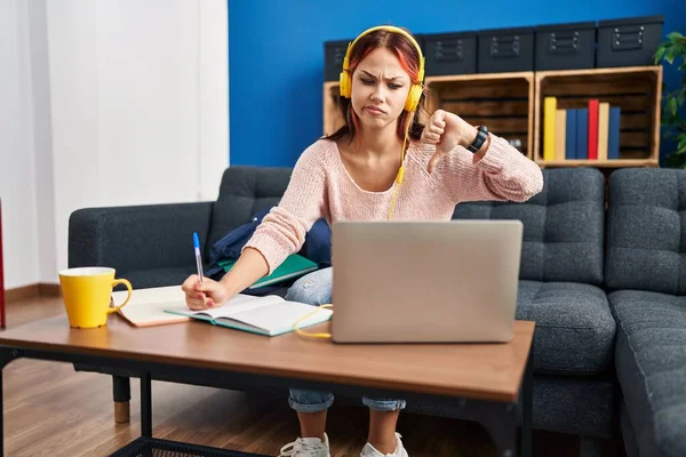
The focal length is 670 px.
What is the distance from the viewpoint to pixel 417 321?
0.87 m

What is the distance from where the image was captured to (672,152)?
3.18 m

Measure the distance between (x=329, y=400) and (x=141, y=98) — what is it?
3.12 m

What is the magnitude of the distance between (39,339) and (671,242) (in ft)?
5.59

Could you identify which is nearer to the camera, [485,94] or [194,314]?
[194,314]

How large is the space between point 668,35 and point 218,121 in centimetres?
247

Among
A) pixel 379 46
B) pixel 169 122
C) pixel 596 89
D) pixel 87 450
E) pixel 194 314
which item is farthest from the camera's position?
pixel 169 122

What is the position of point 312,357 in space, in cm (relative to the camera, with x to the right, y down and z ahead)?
(-4, 16, 82)

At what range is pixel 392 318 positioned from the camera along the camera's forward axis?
0.86 m

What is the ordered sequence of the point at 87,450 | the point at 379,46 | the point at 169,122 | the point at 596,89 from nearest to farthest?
the point at 379,46 → the point at 87,450 → the point at 596,89 → the point at 169,122

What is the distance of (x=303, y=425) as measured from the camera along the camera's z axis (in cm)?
127

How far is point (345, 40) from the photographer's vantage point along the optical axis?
3.49 meters

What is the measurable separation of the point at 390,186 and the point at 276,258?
29 cm

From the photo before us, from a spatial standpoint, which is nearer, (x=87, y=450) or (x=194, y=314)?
(x=194, y=314)

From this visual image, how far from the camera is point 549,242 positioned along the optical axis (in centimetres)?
206

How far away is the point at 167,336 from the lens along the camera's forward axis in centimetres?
92

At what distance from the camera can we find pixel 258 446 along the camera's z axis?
173 centimetres

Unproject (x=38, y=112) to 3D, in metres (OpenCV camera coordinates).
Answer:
(-1.66, -0.63, 3.64)

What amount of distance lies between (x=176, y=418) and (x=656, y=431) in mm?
1389

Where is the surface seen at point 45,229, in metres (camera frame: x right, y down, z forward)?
(-1.65, 0.00, 3.71)

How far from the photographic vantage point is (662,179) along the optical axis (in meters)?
2.00

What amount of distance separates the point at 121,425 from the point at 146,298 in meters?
0.90
